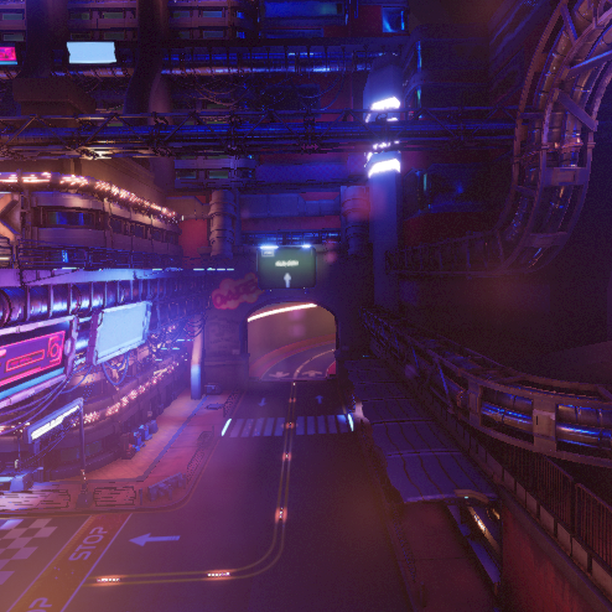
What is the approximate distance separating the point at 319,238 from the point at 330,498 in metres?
34.2

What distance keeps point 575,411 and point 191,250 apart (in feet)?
157

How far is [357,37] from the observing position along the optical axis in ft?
173

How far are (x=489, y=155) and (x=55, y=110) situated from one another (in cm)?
4059

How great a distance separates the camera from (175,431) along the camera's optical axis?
1571 inches

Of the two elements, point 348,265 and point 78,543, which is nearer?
point 78,543

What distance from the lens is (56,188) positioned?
3005 cm

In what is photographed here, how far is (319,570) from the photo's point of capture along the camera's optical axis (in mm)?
21474

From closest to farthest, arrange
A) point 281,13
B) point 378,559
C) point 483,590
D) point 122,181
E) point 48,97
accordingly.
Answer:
point 483,590 → point 378,559 → point 48,97 → point 122,181 → point 281,13

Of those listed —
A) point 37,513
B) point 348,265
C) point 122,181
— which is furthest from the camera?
point 348,265

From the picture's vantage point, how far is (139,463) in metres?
33.6

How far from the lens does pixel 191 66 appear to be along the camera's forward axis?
5363 centimetres

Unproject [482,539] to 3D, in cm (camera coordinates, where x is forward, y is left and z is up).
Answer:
(2144, -931, -1218)

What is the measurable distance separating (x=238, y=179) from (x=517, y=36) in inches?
1549

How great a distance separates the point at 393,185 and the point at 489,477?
123ft

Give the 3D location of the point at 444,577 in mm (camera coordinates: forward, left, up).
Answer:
(20307, -6851, -13333)

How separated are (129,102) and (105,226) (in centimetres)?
2398

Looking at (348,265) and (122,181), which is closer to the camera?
(122,181)

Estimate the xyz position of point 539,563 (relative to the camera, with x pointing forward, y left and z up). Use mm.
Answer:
(14563, -8358, -9116)

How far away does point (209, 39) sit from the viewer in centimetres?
5793

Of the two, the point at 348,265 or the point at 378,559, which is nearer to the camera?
the point at 378,559

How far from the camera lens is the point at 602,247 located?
31284 mm

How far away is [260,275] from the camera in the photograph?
5111 cm
